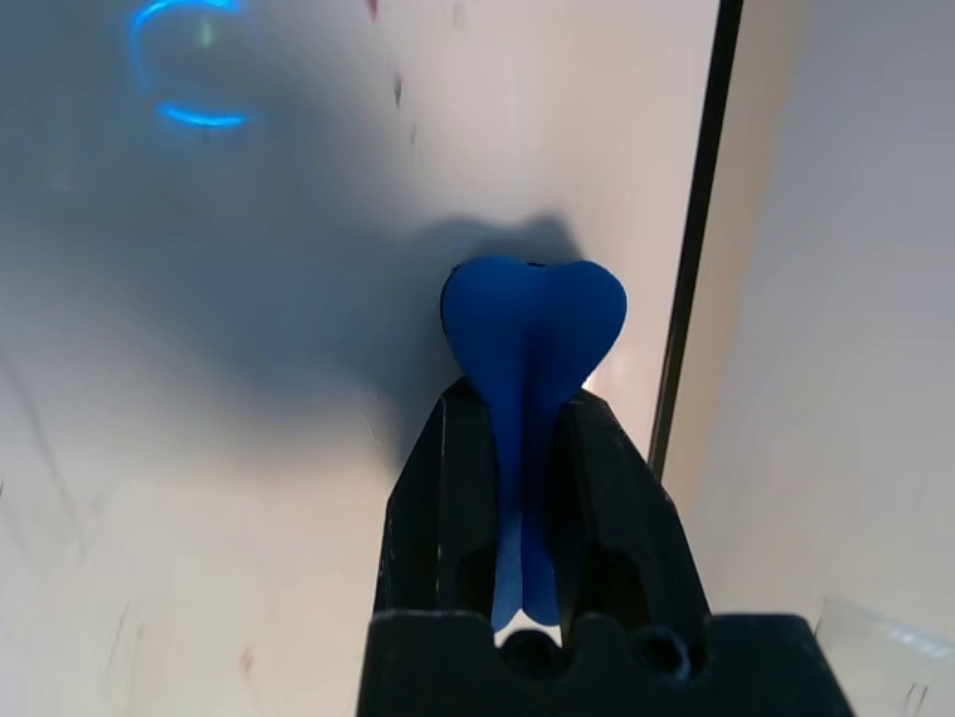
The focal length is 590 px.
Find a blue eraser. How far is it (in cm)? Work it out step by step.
Position in the image: (536, 320)
Opposite edges: (533, 265), (533, 616)
Apparent size = 616 - 265 = 351 px
Physical size ≈ 6.7 cm
Distance = focal length * physical size / apparent size = 590 * 6.7 / 351 = 11.3 cm
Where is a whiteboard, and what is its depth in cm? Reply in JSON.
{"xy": [226, 375], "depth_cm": 10.9}
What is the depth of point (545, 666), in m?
0.064
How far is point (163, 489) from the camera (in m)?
0.111
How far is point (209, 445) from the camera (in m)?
0.113
